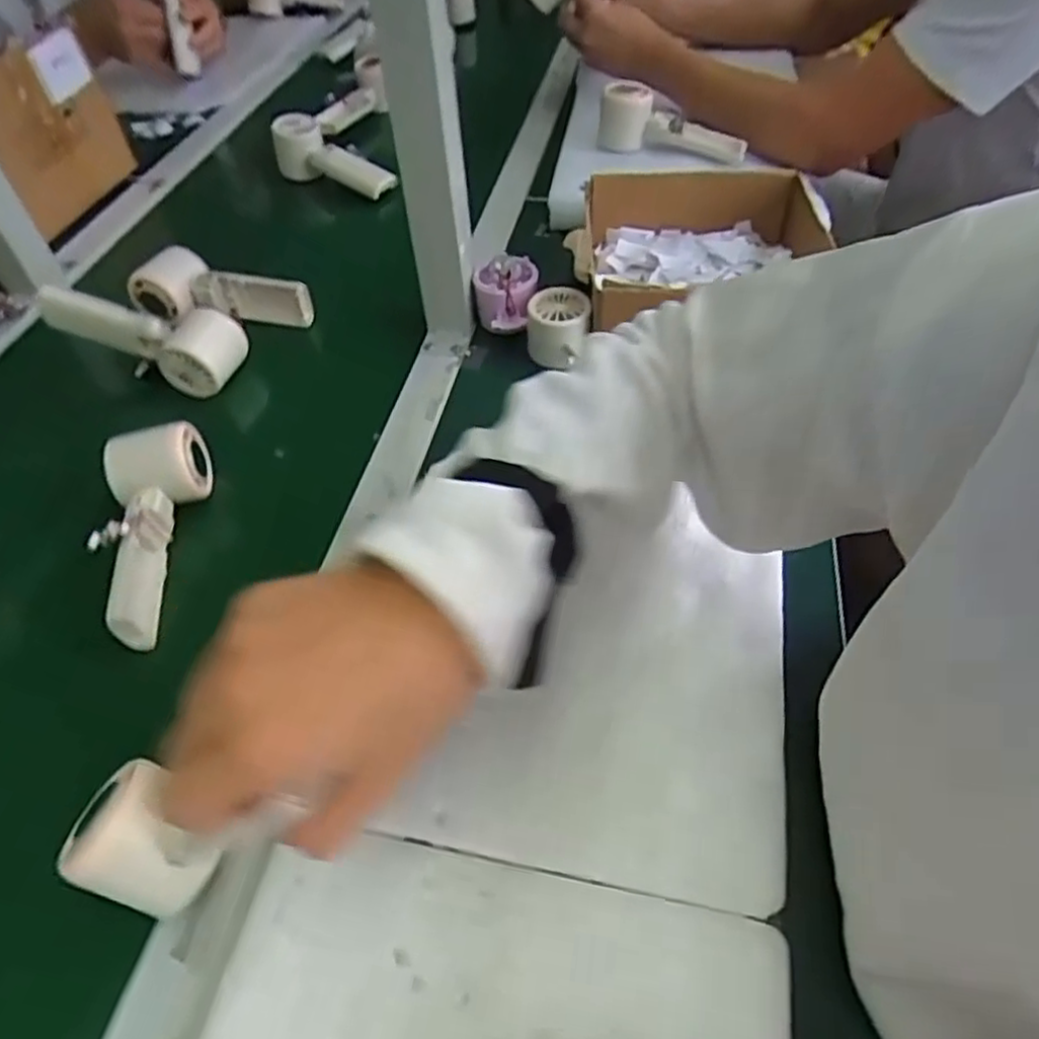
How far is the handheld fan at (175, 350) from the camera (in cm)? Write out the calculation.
Edges: (42, 287), (229, 380)
Real size ≈ 17.7 cm
Apparent size = sqrt((229 - 42)^2 + (380 - 287)^2) = 209 px
Focal length ≈ 710 px
Depth = focal length * real size / apparent size = 710 * 17.7 / 209 = 60.1 cm
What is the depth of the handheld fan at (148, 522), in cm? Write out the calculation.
Edges: (170, 422), (130, 650)
Real size ≈ 15.8 cm
Apparent size = sqrt((170 - 130)^2 + (650 - 422)^2) = 231 px
Depth = focal length * real size / apparent size = 710 * 15.8 / 231 = 48.6 cm
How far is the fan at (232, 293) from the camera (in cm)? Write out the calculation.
Edges: (133, 272), (311, 326)
Real size ≈ 17.3 cm
Apparent size = sqrt((311 - 133)^2 + (326 - 272)^2) = 186 px
Depth = focal length * real size / apparent size = 710 * 17.3 / 186 = 66.0 cm
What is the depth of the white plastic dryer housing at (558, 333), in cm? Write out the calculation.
Edges: (558, 286), (558, 369)
Real size ≈ 7.2 cm
Apparent size = 369 - 286 = 83 px
Depth = focal length * real size / apparent size = 710 * 7.2 / 83 = 61.6 cm
